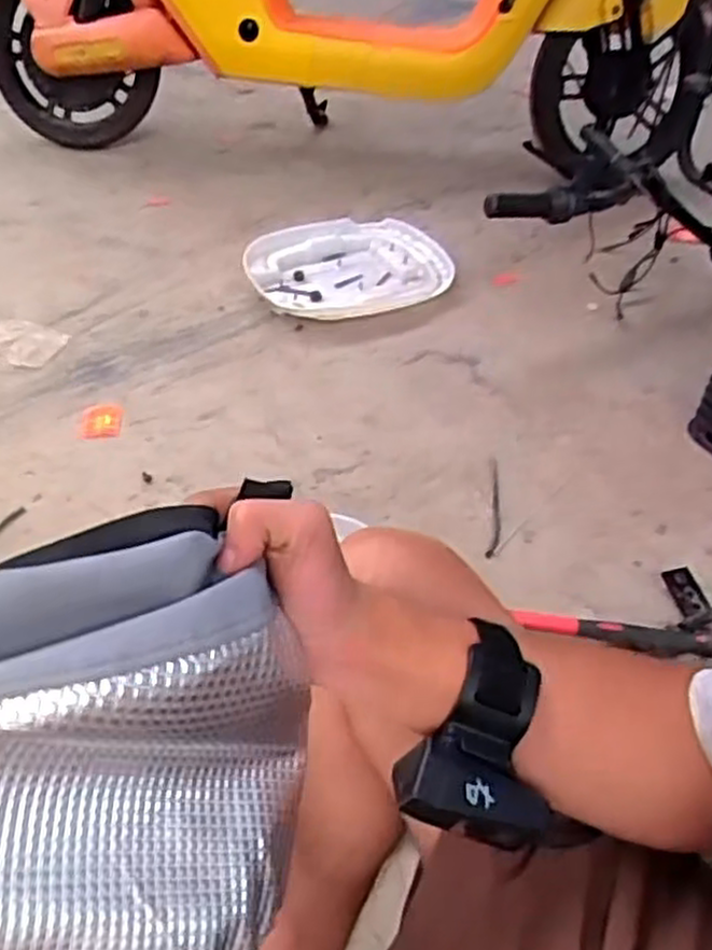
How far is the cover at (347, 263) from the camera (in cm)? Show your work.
Opposite edges: (250, 282), (447, 253)
True span ≈ 36.6 cm
Span in the image = sqrt((447 - 250)^2 + (282 - 253)^2) = 199 px
Focal length ≈ 810 px
Distance = focal length * true span / span in the image = 810 * 36.6 / 199 = 149.0 cm
